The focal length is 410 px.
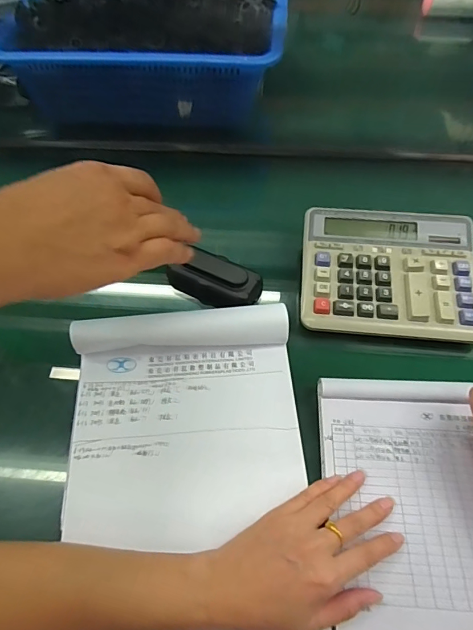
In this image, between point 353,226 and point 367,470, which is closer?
point 367,470

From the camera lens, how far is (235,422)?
0.39 metres

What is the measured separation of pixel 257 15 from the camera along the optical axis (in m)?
0.58

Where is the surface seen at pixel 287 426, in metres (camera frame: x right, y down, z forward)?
(0.048, 0.106, 0.382)

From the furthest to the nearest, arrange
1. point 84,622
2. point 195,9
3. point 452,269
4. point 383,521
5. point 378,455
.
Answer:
point 195,9 > point 452,269 > point 378,455 > point 383,521 > point 84,622

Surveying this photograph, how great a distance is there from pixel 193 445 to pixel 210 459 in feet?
0.07

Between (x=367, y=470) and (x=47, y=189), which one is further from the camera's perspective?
(x=367, y=470)

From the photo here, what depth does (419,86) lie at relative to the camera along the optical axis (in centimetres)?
76.7

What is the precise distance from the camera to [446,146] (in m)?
0.80

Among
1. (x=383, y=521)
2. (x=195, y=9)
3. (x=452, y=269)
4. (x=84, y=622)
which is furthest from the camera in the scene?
(x=195, y=9)

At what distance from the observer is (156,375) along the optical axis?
1.355 feet

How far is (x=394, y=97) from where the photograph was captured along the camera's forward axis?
0.77 metres

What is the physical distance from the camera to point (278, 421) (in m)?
0.39

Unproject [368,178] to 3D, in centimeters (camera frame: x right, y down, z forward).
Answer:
(25.9, -26.6, 84.2)

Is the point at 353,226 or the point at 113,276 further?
the point at 353,226

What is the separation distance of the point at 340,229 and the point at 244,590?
37.8 cm

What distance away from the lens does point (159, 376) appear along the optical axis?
41.3 centimetres

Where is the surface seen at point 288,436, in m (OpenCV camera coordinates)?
(0.048, 0.113, 0.377)

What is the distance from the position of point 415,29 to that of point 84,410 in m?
0.97

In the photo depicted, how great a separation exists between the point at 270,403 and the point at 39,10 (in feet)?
2.08

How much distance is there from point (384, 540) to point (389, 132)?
2.388ft

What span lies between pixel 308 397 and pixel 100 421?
0.664 ft

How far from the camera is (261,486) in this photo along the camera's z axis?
0.35 meters
